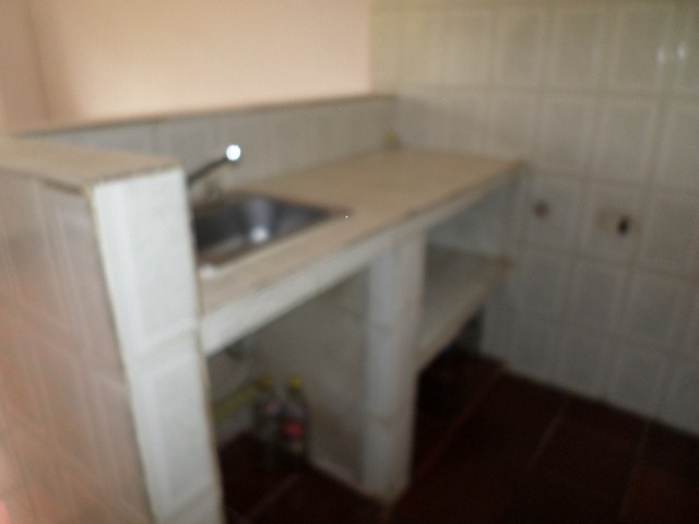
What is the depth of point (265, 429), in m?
1.673
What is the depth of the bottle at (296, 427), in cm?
171.8
